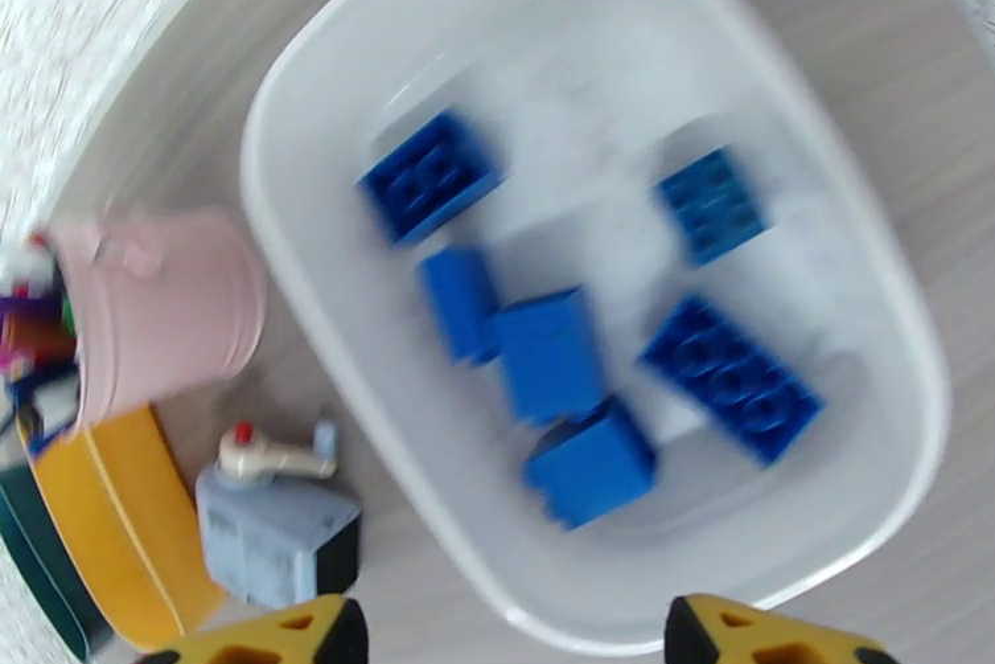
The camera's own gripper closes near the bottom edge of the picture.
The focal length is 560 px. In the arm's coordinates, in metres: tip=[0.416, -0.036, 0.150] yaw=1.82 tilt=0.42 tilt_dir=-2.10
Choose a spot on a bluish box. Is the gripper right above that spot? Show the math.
Bluish box: at (592, 463)
Where the gripper would land: (623, 441)
Gap right in the image ≈ -0.010 m
Gap up in the image ≈ -0.009 m
Image right, in the arm's axes = (cos(yaw), sin(yaw)) = (cos(1.82), sin(1.82)) = (-0.247, 0.969)
Image up, in the arm's axes = (-sin(yaw), cos(yaw)) = (-0.969, -0.247)
Move = gap right · image right + gap up · image up = -0.010 · (-0.247, 0.969) + (-0.009) · (-0.969, -0.247) = (0.011, -0.007) m
Target = tip + move = (0.416, -0.036) + (0.011, -0.007) = (0.427, -0.043) m
Length of the move = √(0.011² + (-0.007)²) = 0.013 m
Lined up (within 0.02 m)? 0.013 < 0.02, so yes
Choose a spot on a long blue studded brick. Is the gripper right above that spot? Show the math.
Long blue studded brick: at (699, 349)
Where the gripper would land: (623, 441)
Gap right in the image ≈ 0.024 m
Gap up in the image ≈ 0.031 m
Image right, in the arm's axes = (cos(yaw), sin(yaw)) = (cos(1.82), sin(1.82)) = (-0.247, 0.969)
Image up, in the arm's axes = (-sin(yaw), cos(yaw)) = (-0.969, -0.247)
Move = gap right · image right + gap up · image up = 0.024 · (-0.247, 0.969) + 0.031 · (-0.969, -0.247) = (-0.036, 0.016) m
Target = tip + move = (0.416, -0.036) + (-0.036, 0.016) = (0.380, -0.020) m
Length of the move = √((-0.036)² + 0.016²) = 0.039 m
Lined up (within 0.02 m)? 0.039 ≥ 0.02, so no
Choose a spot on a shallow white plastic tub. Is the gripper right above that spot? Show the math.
Shallow white plastic tub: at (619, 61)
Where the gripper would land: (623, 441)
Gap right in the image ≈ -0.004 m
Gap up in the image ≈ 0.136 m
Image right, in the arm's axes = (cos(yaw), sin(yaw)) = (cos(1.82), sin(1.82)) = (-0.247, 0.969)
Image up, in the arm's axes = (-sin(yaw), cos(yaw)) = (-0.969, -0.247)
Move = gap right · image right + gap up · image up = -0.004 · (-0.247, 0.969) + 0.136 · (-0.969, -0.247) = (-0.131, -0.037) m
Target = tip + move = (0.416, -0.036) + (-0.131, -0.037) = (0.285, -0.073) m
Length of the move = √((-0.131)² + (-0.037)²) = 0.136 m
Lined up (within 0.02 m)? 0.136 ≥ 0.02, so no
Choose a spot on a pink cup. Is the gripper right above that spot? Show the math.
Pink cup: at (167, 290)
Where the gripper would land: (623, 441)
Gap right in the image ≈ -0.178 m
Gap up in the image ≈ 0.056 m
Image right, in the arm's axes = (cos(yaw), sin(yaw)) = (cos(1.82), sin(1.82)) = (-0.247, 0.969)
Image up, in the arm's axes = (-sin(yaw), cos(yaw)) = (-0.969, -0.247)
Move = gap right · image right + gap up · image up = -0.178 · (-0.247, 0.969) + 0.056 · (-0.969, -0.247) = (-0.010, -0.186) m
Target = tip + move = (0.416, -0.036) + (-0.010, -0.186) = (0.406, -0.222) m
Length of the move = √((-0.010)² + (-0.186)²) = 0.186 m
Lined up (within 0.02 m)? 0.186 ≥ 0.02, so no
